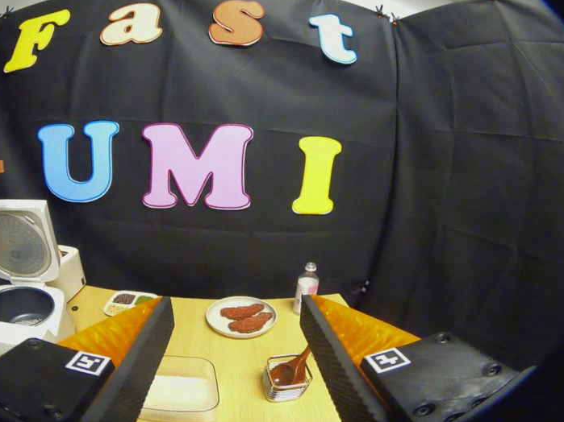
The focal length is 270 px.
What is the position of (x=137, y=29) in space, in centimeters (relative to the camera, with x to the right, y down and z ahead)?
(-48.9, -74.0, 59.7)

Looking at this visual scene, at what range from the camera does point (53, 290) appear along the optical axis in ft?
1.373

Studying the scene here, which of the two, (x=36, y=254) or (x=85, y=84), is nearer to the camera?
(x=36, y=254)

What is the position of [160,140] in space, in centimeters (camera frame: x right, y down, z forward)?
(-38.5, -25.3, 73.3)

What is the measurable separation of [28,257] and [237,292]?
719mm

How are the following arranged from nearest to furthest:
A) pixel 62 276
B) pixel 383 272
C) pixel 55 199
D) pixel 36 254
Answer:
pixel 36 254, pixel 62 276, pixel 55 199, pixel 383 272

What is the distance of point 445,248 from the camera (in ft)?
2.630

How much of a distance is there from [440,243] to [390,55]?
0.935m

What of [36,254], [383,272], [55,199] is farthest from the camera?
[383,272]

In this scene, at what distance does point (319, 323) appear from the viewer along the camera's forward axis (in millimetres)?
115

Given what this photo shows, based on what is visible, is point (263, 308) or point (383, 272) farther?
point (383, 272)

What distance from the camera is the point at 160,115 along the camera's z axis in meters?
0.715

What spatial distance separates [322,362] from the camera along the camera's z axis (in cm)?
10.0

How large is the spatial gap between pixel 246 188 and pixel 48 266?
66.2 centimetres

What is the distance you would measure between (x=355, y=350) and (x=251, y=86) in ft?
2.904

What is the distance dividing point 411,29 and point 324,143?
82.9cm

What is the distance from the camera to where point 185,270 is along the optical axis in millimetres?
854

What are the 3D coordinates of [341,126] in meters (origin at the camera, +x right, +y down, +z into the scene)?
(0.234, -0.351, 0.906)

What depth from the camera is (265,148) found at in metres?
0.838

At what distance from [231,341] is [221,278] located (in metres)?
0.336

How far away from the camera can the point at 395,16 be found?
2.864 feet

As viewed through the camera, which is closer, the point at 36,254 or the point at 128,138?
the point at 36,254

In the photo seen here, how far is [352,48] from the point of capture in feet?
2.812
